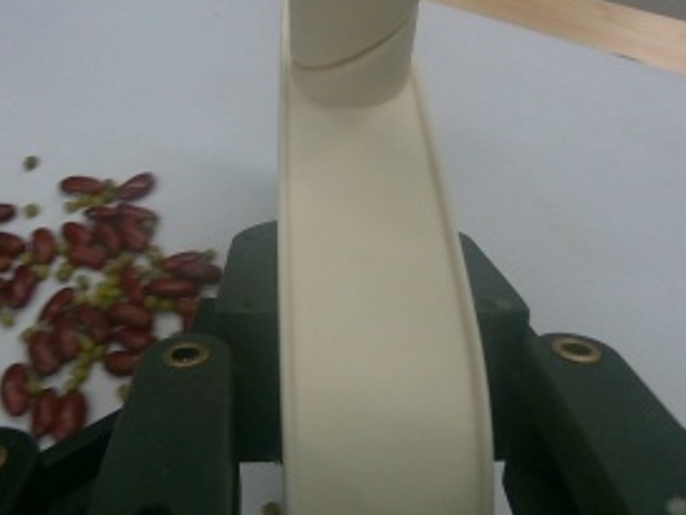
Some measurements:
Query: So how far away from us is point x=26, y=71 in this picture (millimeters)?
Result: 245
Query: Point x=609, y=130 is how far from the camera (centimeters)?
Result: 24.8
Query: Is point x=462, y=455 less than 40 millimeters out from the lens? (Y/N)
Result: N
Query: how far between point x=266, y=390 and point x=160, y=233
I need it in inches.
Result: 5.0
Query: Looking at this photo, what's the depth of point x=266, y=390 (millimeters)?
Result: 80
